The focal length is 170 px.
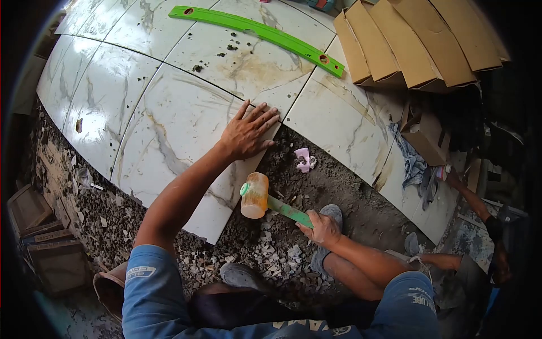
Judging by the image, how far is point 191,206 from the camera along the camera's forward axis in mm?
323

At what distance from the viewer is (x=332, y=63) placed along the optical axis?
16.91 inches

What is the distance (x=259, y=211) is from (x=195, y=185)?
136 millimetres

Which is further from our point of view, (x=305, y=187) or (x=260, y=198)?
(x=305, y=187)

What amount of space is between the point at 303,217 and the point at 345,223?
29.3cm

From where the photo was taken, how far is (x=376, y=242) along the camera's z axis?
66.6 cm

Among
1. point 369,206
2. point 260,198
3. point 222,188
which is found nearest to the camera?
point 260,198

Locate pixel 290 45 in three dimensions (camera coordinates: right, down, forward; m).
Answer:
(0.057, -0.366, 0.400)

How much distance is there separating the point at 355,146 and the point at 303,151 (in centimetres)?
17.6

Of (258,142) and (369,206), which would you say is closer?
(258,142)

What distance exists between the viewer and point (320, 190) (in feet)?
1.81

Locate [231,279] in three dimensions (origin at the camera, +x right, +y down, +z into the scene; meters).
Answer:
(-0.135, 0.360, 0.498)

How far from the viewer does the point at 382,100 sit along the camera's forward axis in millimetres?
506

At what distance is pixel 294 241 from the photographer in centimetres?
57.2

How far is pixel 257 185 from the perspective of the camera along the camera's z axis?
0.36 meters

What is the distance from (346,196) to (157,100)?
67.0 cm

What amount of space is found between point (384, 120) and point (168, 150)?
0.71 metres

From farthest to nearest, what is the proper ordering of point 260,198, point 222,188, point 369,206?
point 369,206
point 222,188
point 260,198

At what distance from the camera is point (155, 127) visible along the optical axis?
1.257 feet

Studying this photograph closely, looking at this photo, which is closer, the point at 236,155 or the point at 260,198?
the point at 260,198

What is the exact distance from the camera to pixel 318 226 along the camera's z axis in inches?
16.00

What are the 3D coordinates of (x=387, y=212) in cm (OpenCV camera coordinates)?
(51.5, 17.4, 63.2)

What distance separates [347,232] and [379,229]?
0.21 m
